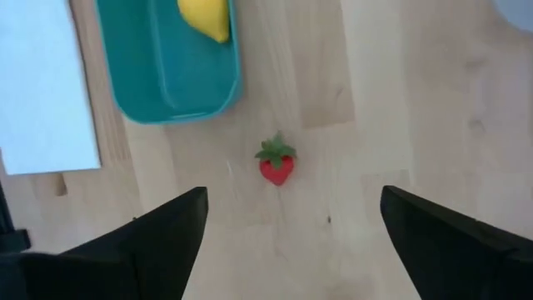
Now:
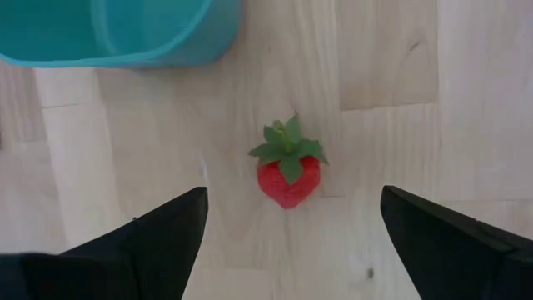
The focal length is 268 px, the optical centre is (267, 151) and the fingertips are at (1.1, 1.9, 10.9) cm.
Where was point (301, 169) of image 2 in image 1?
[282, 163]
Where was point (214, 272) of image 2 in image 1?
[236, 231]
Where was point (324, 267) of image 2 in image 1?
[302, 219]
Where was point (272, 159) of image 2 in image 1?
[267, 159]
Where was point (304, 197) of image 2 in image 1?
[286, 178]
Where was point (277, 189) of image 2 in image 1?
[271, 175]
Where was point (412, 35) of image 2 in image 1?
[337, 86]
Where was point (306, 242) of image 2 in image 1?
[291, 204]
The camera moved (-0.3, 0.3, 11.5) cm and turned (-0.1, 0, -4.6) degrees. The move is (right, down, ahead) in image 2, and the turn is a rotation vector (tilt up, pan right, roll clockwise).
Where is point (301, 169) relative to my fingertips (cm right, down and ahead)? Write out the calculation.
Same point in image 1: (282, 163)
Lens distortion: small
With the camera's turn undone = (282, 163) rotated by (0.1, 0, 4.6) degrees = (281, 164)
Disparity in x = 281 − 301 = -20 px
Pixels from centre = 281 − 267 = 14 px
Depth = (focal length × move right − pixels from centre × move ahead) ÷ disparity = (268 × (-0.3) − 14 × 11.5) ÷ (-20) = (-80.4 − 161) ÷ (-20) = -241.4 ÷ (-20) = 12.1 cm
Right of the camera = (x − centre x) × depth ÷ focal length = (301 − 267) × 12.1 ÷ 268 = 1.5 cm
Down from the camera = (y − centre y) × depth ÷ focal length = (169 − 151) × 12.1 ÷ 268 = 0.8 cm
From the fingertips = (right, down, depth) − fingertips = (1.5, 0.8, 12.1) − (1.1, 1.9, 10.9) = (0.4, -1.1, 1.2) cm
Between the fingers? maybe
